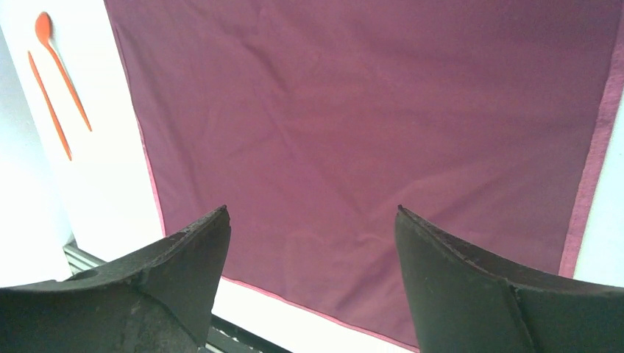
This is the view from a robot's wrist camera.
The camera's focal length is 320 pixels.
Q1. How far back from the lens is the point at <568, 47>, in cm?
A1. approx. 18.1cm

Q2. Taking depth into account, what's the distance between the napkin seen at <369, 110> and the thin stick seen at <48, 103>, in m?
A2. approx. 0.580m

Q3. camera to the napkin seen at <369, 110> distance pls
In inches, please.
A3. approx. 10.0in

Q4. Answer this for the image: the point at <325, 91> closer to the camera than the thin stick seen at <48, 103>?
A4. yes

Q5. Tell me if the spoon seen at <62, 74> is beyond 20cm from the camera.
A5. yes

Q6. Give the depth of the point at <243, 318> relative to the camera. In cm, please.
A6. approx. 44.3cm

